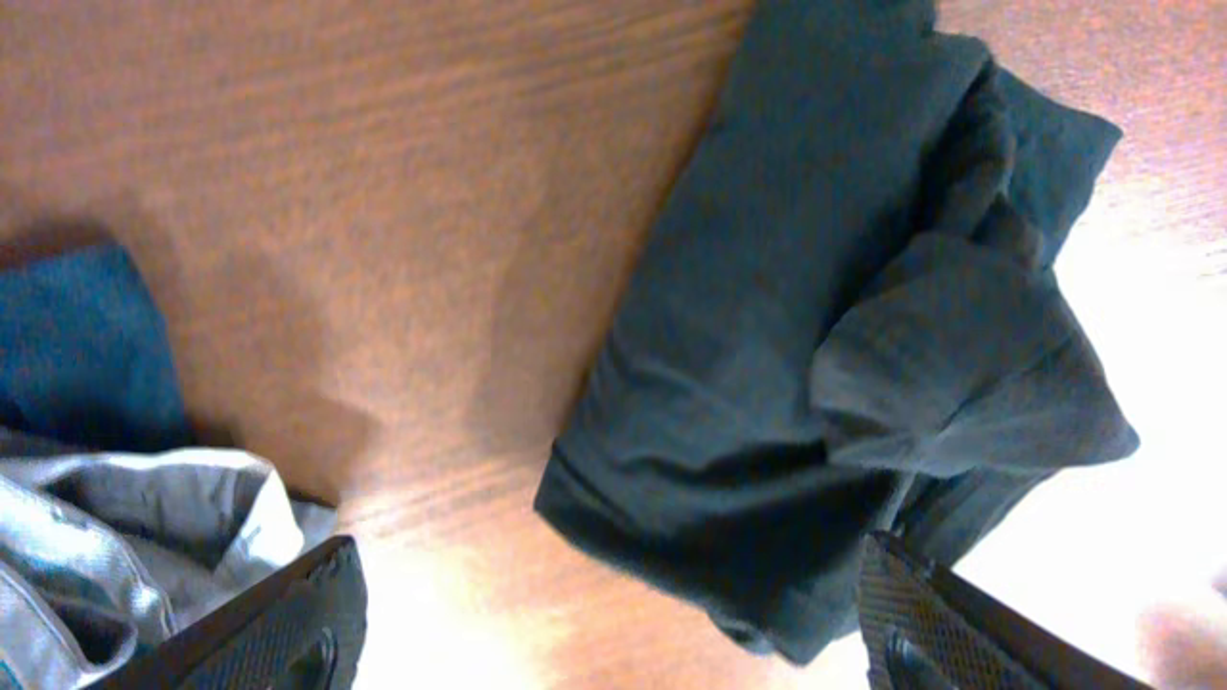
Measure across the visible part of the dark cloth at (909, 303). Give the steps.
Actual size ≈ 24.0 cm
Endpoints: (748, 647), (1015, 80)
Apparent size = √((1015 − 748)² + (647 − 80)²) = 627 px
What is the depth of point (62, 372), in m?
0.23
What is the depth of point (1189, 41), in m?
0.26
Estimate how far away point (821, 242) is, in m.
0.21
